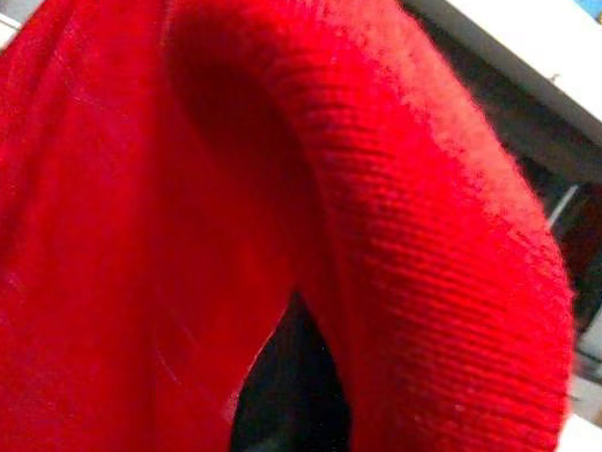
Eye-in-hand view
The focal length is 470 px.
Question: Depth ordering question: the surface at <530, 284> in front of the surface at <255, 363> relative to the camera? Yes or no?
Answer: yes

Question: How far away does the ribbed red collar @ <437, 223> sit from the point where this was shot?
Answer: 5.6 cm

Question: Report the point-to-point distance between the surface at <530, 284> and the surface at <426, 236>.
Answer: 1.3 cm

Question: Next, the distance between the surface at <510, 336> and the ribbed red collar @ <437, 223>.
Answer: 1.6 cm

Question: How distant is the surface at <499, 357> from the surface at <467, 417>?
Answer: 0.9 cm

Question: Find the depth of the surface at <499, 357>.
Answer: 5.5 cm

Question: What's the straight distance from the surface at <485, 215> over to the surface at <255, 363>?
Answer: 4.2 cm

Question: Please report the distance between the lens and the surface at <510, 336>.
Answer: 5.5 cm

